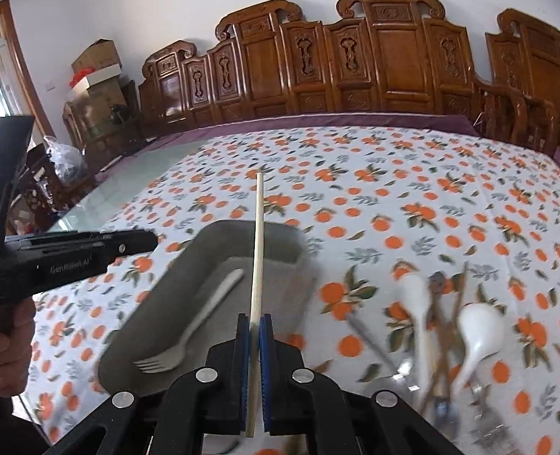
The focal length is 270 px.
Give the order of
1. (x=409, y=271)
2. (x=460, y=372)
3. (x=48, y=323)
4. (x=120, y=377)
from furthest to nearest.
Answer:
(x=48, y=323) → (x=409, y=271) → (x=120, y=377) → (x=460, y=372)

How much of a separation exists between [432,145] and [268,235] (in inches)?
17.26

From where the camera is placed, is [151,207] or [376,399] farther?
[151,207]

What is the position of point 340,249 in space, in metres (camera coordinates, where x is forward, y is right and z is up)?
(0.295, 0.068, -0.024)

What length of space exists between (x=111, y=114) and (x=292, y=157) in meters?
1.692

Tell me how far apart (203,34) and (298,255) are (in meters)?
1.685

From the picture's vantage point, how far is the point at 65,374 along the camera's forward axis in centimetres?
20.7

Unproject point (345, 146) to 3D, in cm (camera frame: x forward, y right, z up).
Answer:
(53.2, 13.9, 16.9)

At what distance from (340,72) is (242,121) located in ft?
2.063

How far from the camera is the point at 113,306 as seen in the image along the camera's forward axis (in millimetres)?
291

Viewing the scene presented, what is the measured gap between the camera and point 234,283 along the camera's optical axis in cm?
27.4

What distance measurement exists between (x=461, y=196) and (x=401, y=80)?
97.1cm

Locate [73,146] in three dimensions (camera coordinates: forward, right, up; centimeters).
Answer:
(163.6, -164.7, 73.1)

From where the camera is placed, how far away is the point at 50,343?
25.0cm

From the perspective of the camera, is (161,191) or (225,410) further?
(161,191)

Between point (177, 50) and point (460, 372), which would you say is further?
point (177, 50)

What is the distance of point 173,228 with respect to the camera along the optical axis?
0.411 metres

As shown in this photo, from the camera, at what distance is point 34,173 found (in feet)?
2.771

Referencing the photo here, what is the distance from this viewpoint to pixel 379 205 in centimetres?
34.9

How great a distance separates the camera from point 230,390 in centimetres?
6.9

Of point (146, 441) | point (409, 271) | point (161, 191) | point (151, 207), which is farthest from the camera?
point (161, 191)

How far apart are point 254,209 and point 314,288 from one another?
0.599ft

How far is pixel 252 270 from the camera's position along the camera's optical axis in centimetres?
29.0
